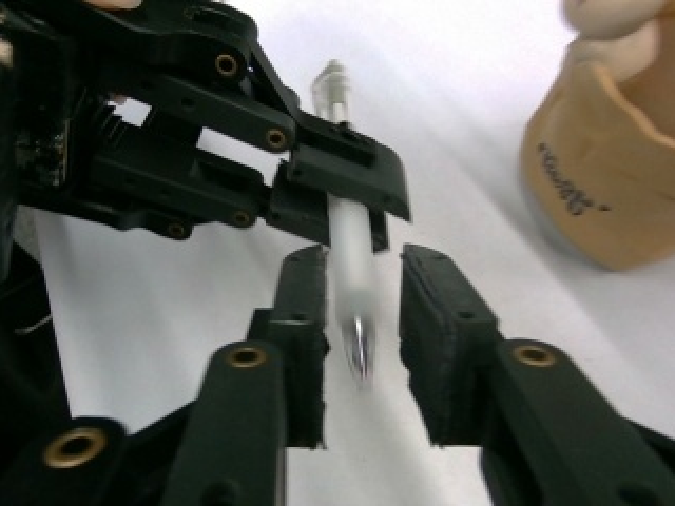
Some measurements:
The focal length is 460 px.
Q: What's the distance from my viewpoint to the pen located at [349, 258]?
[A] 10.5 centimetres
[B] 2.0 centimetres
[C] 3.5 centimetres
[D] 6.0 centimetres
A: [A] 10.5 centimetres
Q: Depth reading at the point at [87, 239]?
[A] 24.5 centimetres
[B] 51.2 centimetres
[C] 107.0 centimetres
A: [A] 24.5 centimetres
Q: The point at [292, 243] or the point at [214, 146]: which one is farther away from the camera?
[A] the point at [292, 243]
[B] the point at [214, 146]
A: [B] the point at [214, 146]
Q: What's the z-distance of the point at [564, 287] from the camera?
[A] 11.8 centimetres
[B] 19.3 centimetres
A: [B] 19.3 centimetres
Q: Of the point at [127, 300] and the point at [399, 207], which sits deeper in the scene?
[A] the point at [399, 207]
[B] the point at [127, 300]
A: [B] the point at [127, 300]
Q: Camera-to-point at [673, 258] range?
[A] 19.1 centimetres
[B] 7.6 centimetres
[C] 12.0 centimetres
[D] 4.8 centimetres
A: [A] 19.1 centimetres
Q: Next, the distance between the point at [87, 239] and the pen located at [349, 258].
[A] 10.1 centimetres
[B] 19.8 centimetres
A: [B] 19.8 centimetres
